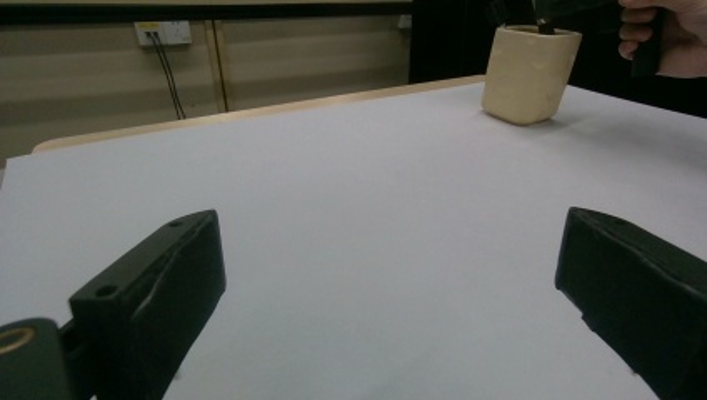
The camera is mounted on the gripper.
Q: The beige cup — how wide is it in reality? Tell me briefly.
A: Roughly 3.8 in.
Q: What distance separates the beige cup from the camera? Tell me briefly.
A: Roughly 16.6 in from the viewpoint.
